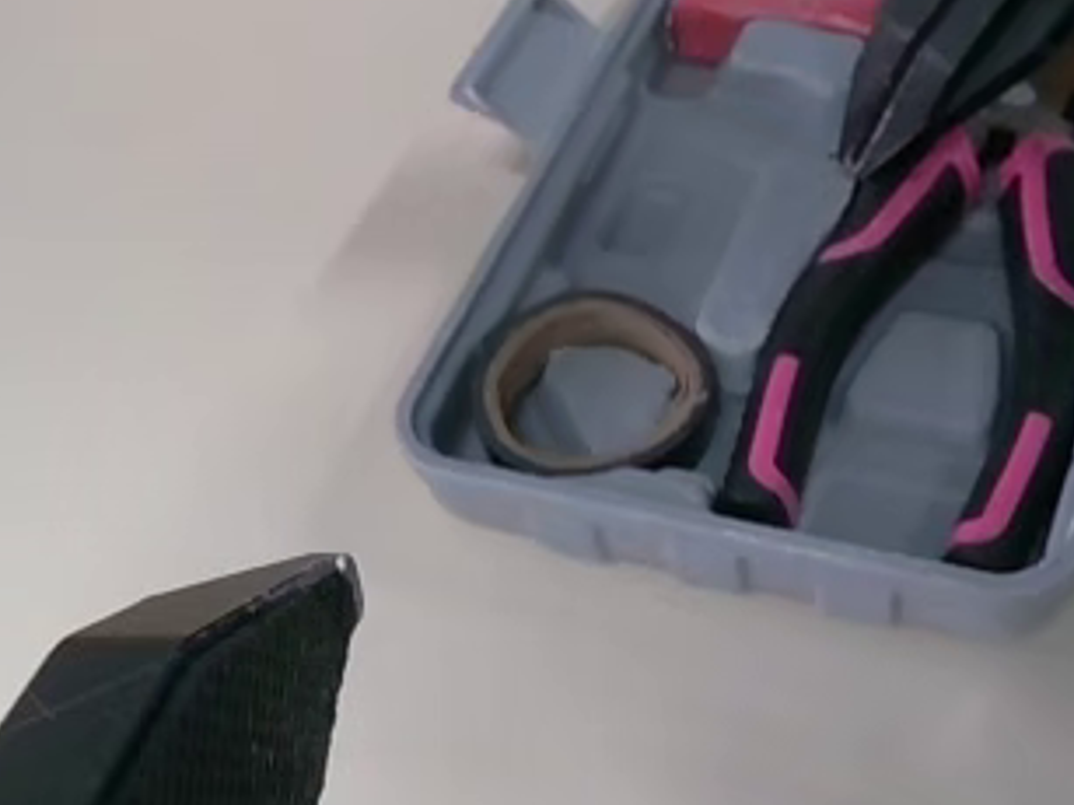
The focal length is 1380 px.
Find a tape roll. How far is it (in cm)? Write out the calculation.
Pixel: (585, 320)
Opposite edges: (481, 383), (715, 383)
Apparent size = 715 - 481 = 234 px
True size ≈ 4.3 cm
Depth = focal length · true size / apparent size = 1380 · 4.3 / 234 = 25.4 cm
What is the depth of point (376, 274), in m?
0.286
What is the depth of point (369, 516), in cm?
24.9
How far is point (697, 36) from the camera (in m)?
0.309
